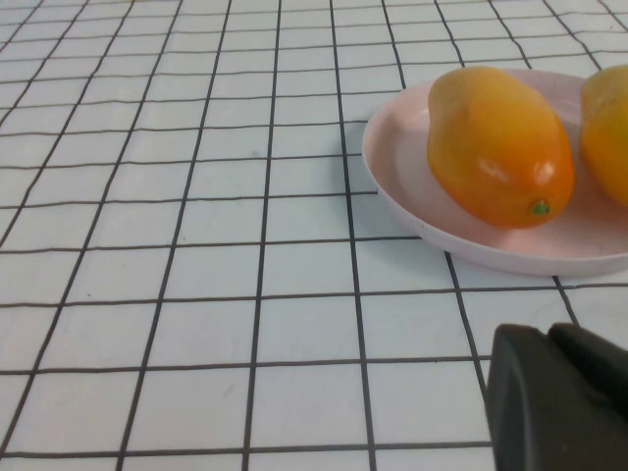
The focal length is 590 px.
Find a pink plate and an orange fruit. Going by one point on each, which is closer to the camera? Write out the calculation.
Pink plate: at (392, 166), depth: about 36.2 cm
Orange fruit: at (500, 142), depth: about 28.4 cm
Comparison: 28.4 < 36.2
Closer to the camera: orange fruit
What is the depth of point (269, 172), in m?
0.37
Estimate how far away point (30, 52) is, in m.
0.52
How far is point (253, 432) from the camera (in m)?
0.24
